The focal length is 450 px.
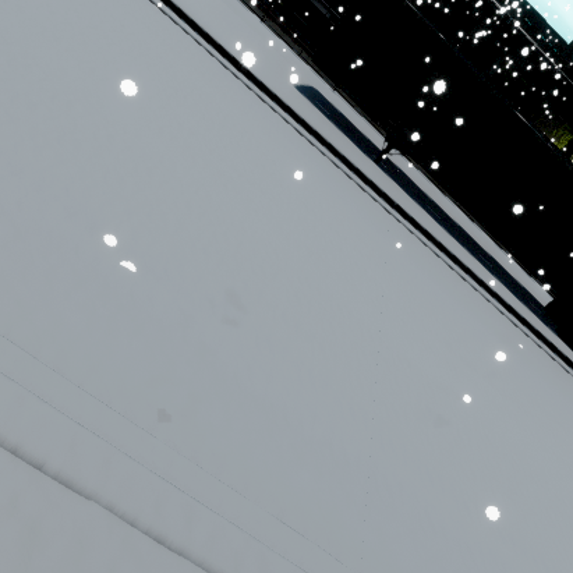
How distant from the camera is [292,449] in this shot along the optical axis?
4139 millimetres

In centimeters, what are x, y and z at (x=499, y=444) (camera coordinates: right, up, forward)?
(354, -262, 706)

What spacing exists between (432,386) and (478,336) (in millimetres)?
4017

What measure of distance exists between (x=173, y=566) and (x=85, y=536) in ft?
1.79

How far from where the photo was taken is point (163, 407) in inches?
142

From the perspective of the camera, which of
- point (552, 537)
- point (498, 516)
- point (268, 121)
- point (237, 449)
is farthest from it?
point (268, 121)

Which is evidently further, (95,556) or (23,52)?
(23,52)

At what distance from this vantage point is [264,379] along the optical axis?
4.61 metres

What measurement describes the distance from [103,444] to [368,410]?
137 inches

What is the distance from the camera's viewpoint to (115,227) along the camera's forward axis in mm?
4878

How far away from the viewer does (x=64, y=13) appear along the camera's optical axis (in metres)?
8.01

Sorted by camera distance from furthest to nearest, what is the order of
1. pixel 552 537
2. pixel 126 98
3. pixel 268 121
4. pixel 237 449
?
1. pixel 268 121
2. pixel 126 98
3. pixel 552 537
4. pixel 237 449

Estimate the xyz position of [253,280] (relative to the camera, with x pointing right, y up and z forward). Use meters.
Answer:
(-0.42, 0.05, 5.84)

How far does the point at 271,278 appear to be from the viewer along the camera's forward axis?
6.17 meters

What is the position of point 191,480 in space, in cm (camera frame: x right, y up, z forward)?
(-70, -145, 321)

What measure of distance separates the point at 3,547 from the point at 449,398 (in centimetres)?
645

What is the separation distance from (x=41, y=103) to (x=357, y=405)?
5.26m

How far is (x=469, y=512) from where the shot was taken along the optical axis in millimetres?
5203

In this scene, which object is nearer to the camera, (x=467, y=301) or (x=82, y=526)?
(x=82, y=526)

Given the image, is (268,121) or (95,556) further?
(268,121)

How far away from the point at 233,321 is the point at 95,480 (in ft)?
8.41

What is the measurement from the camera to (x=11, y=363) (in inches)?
119

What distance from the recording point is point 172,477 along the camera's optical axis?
123 inches
